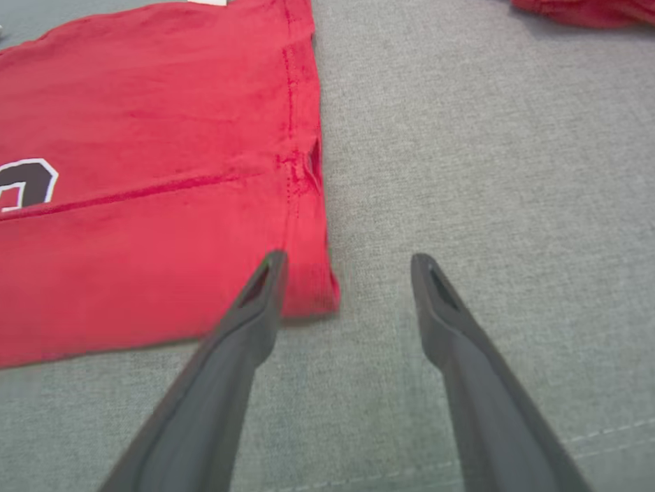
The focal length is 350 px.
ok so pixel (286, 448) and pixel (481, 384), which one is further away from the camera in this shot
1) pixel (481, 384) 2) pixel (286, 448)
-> 2
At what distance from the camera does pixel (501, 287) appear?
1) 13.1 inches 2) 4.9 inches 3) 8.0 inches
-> 2
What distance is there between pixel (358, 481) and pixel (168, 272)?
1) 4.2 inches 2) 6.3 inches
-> 1
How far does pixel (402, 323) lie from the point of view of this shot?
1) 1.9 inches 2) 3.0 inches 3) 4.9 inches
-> 3
